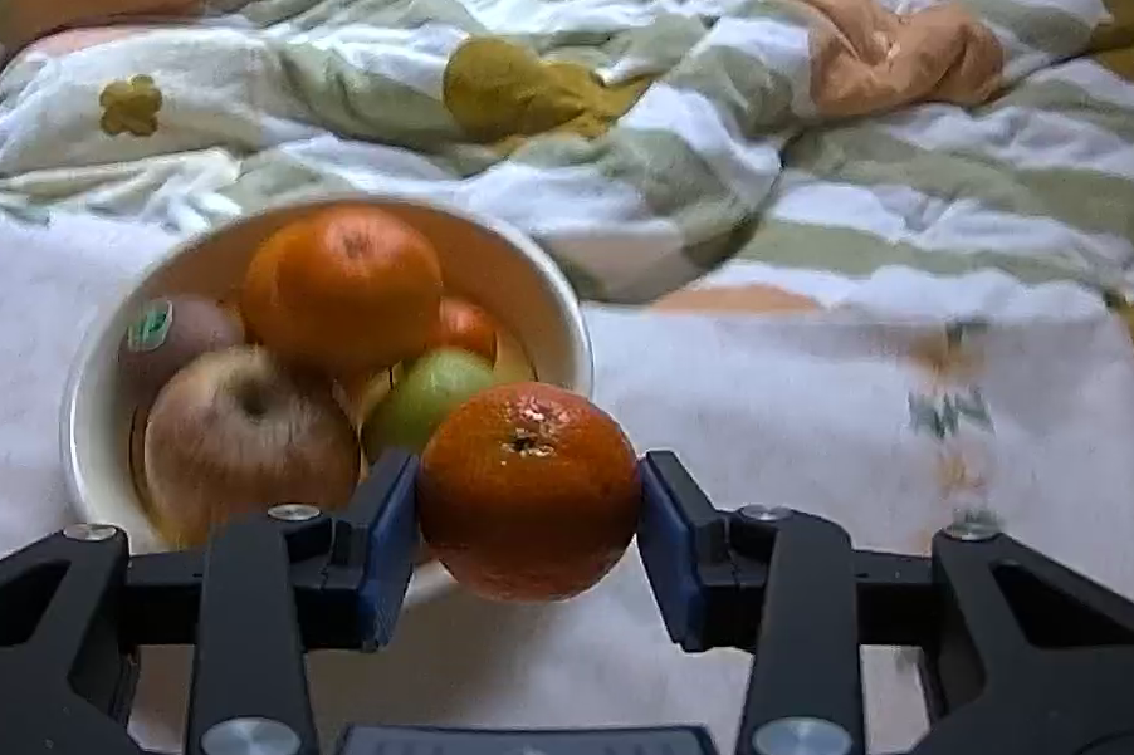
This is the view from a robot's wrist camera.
Q1. Under the rule 'ignore the green apple unless it is the nearer of it and the orange near (526,477) to the lens', is the green apple ignored? Return JSON.
A1. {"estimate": "yes"}

Q2. Suppose scene points in front of the lens get negative z values. Which object's z is the maximum of the two, the green apple or the orange near (526,477)? Return JSON.
A2. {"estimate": "the orange"}

